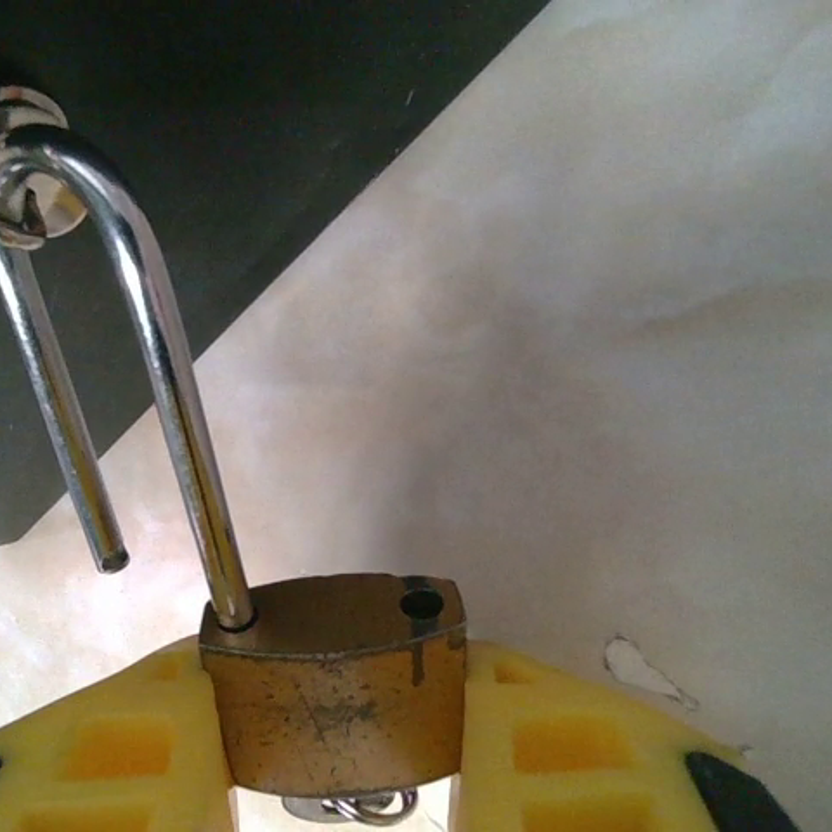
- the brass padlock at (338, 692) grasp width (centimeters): 2.8
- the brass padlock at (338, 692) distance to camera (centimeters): 7.6
